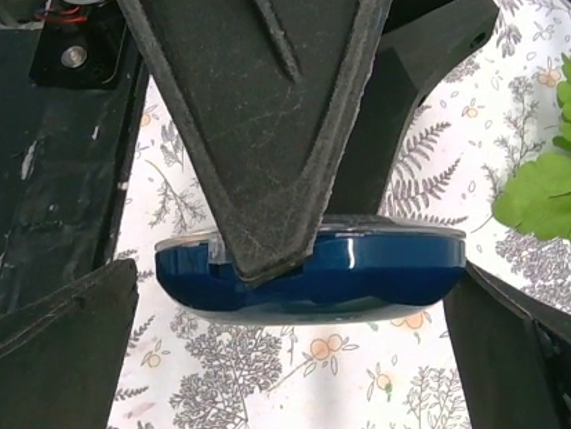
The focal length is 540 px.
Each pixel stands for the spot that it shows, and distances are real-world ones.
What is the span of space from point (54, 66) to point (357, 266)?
0.394 metres

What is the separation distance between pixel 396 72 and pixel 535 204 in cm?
21.3

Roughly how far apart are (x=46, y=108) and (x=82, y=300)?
344mm

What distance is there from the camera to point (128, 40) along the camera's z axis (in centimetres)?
42.7

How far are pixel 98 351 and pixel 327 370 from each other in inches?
8.83

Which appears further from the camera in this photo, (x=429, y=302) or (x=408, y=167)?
(x=408, y=167)

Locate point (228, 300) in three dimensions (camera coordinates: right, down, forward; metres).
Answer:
(-0.011, 0.016, 0.105)

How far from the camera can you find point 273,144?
0.311 feet

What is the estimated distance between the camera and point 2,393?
3.25 inches

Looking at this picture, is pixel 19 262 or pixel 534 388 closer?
pixel 534 388

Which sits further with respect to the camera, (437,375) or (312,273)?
(437,375)

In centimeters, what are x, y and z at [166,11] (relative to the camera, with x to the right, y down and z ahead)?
(-2.3, -3.9, 10.3)

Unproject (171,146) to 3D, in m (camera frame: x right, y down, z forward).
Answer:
(-0.081, -0.048, 0.389)

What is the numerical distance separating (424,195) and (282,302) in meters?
0.280

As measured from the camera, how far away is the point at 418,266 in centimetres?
10.4

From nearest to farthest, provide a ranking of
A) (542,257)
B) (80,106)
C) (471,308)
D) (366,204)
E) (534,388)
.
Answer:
1. (534,388)
2. (471,308)
3. (366,204)
4. (542,257)
5. (80,106)

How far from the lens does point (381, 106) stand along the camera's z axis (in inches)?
7.06

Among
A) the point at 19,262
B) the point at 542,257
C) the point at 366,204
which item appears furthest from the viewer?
the point at 19,262

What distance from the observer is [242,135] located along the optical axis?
9.6 cm

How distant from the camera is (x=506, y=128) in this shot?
37.8 centimetres

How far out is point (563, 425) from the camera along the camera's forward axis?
83 mm

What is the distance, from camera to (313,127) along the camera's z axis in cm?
9.4

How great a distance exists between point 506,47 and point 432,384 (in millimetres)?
256
